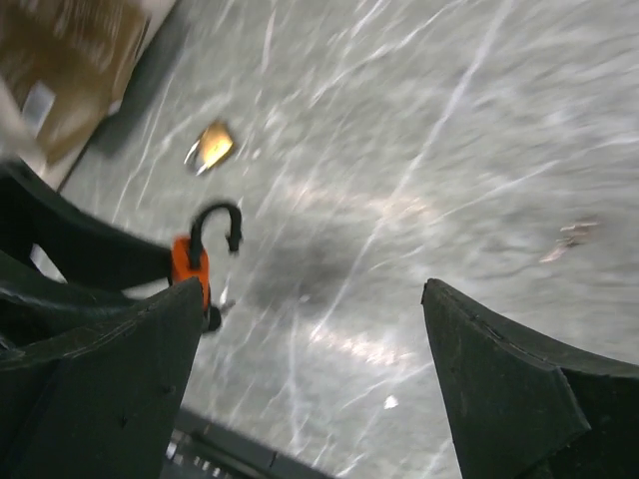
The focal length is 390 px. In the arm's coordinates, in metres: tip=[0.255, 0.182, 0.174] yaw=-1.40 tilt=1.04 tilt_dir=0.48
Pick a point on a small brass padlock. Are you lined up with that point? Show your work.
Small brass padlock: pixel (212, 149)
Spot straight below the gripper: (421, 281)
Offset right in the image: about -0.196 m
Offset up in the image: about 0.124 m
Image right, in the arm's axes = (cos(yaw), sin(yaw)) = (cos(-1.40), sin(-1.40)) = (0.170, -0.985)
Image up, in the arm's axes = (-sin(yaw), cos(yaw)) = (0.985, 0.170)
Move = offset right * image right + offset up * image up = -0.196 * (0.170, -0.985) + 0.124 * (0.985, 0.170) = (0.089, 0.214) m
Goal = tip + move = (0.255, 0.182) + (0.089, 0.214) = (0.344, 0.396) m
Distance to move = sqrt(0.089^2 + 0.214^2) = 0.232 m
Lined up (within 0.02 m)? 0.232 >= 0.02, so no
